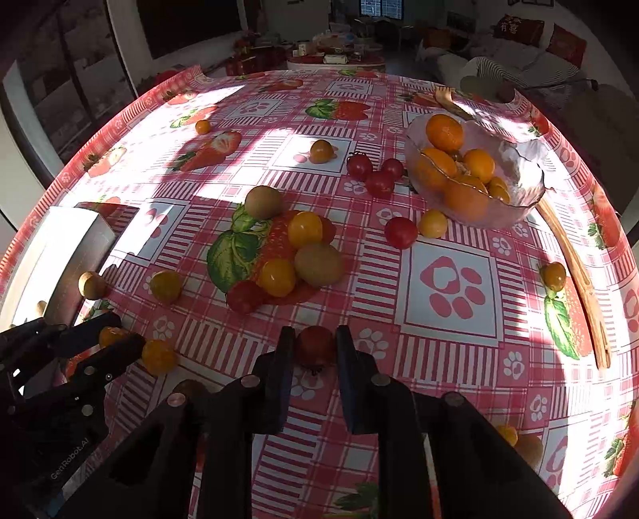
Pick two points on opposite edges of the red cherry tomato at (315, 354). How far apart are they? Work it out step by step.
True span ≈ 2.4 cm
Endpoints: (315, 325), (315, 373)
Apparent span = 373 − 325 = 48 px
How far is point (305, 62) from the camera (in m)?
1.197
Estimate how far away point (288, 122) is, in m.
0.261
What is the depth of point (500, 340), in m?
0.116
